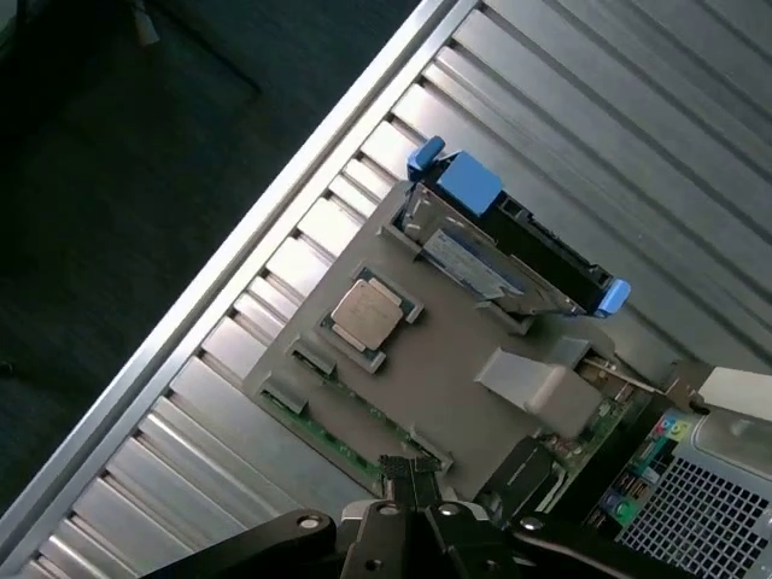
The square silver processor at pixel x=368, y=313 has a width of 4 cm.
